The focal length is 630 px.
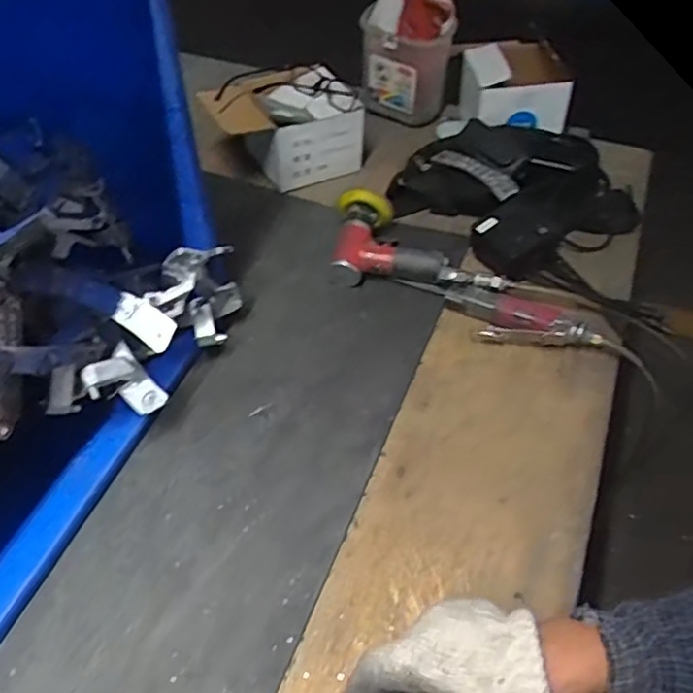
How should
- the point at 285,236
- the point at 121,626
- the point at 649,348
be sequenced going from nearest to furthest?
the point at 121,626, the point at 649,348, the point at 285,236

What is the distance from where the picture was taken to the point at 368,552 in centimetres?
54.0

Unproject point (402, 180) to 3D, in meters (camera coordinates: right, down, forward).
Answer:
(0.075, -0.224, 0.852)

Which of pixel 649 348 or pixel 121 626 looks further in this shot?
pixel 649 348

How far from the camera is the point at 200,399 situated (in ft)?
2.143

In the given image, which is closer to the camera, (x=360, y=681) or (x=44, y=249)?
(x=360, y=681)

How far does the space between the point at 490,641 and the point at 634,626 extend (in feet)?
0.335

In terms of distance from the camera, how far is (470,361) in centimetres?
67.1

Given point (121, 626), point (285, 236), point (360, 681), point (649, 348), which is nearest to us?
point (360, 681)

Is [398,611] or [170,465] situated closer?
[398,611]

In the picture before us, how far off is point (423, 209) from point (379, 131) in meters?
0.235

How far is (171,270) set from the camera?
0.603 m

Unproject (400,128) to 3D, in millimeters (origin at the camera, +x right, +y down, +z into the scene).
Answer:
(86, -347, 1010)

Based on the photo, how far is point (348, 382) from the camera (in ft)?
2.166

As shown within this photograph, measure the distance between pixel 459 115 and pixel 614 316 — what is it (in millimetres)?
432

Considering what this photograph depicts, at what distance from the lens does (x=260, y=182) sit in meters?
0.900

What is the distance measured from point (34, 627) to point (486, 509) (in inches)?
15.28

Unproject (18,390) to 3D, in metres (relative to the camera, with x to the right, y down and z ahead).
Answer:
(-0.298, 0.040, 0.577)

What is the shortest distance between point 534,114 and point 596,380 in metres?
0.388

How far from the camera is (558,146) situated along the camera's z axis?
2.704 feet

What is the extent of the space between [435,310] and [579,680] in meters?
0.407

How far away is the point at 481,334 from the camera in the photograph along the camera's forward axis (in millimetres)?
684

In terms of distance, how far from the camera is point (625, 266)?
788mm
